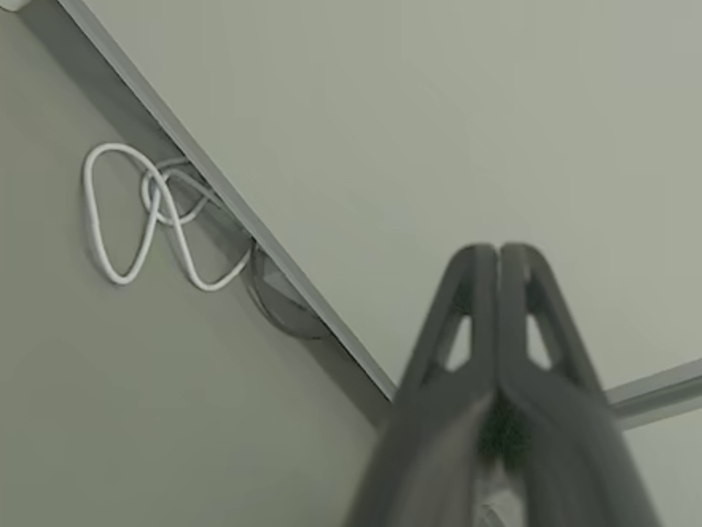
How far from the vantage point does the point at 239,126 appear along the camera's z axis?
0.799 metres

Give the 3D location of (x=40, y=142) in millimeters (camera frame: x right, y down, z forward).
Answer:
(-277, -112, 771)

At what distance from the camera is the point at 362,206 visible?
0.821 m

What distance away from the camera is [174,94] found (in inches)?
31.38

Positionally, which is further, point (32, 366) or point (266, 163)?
point (266, 163)

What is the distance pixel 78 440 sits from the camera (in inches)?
27.39

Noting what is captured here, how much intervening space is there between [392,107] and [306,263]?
0.219 meters

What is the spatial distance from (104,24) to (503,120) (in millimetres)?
384

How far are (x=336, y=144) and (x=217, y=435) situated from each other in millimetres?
310

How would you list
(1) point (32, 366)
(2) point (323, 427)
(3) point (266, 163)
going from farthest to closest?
(2) point (323, 427)
(3) point (266, 163)
(1) point (32, 366)

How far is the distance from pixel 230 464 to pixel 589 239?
0.425m

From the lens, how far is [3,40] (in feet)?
2.548

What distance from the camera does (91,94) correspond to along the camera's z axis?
84.4 cm

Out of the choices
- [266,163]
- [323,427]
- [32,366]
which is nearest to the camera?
[32,366]

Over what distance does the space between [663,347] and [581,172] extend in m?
0.248

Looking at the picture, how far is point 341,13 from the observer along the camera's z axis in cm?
70.3

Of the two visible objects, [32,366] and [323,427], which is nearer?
[32,366]

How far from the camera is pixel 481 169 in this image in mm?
762

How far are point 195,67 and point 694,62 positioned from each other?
1.538ft

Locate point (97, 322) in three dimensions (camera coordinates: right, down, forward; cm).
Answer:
(-21.8, 5.1, 75.2)

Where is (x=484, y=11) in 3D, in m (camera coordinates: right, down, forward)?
(0.118, -0.224, 0.668)

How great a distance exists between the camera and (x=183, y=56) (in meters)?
0.769
